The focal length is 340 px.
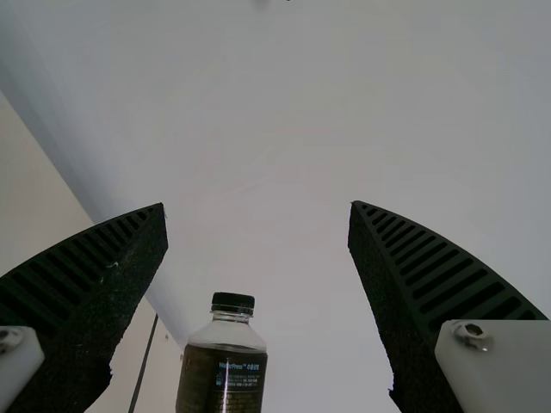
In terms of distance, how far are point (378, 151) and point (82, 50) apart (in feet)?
1.389

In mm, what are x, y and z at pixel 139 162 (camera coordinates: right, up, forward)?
(-223, 64, 549)

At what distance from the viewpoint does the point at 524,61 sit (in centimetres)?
40.2

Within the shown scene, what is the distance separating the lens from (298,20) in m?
0.389

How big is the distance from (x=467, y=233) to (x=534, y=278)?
21.6 cm

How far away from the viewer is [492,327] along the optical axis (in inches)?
2.67

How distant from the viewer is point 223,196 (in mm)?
580

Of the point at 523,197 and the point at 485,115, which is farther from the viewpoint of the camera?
the point at 523,197

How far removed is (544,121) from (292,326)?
646 millimetres

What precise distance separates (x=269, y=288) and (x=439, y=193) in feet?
1.292

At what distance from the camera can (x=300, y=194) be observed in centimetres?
56.5

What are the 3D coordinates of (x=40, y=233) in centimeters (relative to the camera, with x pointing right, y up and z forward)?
(-33.2, -4.6, 46.9)

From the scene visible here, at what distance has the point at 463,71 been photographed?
414 millimetres

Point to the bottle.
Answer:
[223, 379]

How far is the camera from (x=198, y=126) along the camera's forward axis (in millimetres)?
495

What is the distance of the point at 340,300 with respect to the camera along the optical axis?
74.1cm

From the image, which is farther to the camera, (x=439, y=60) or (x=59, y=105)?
(x=59, y=105)

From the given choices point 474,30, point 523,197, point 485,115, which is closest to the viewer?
point 474,30
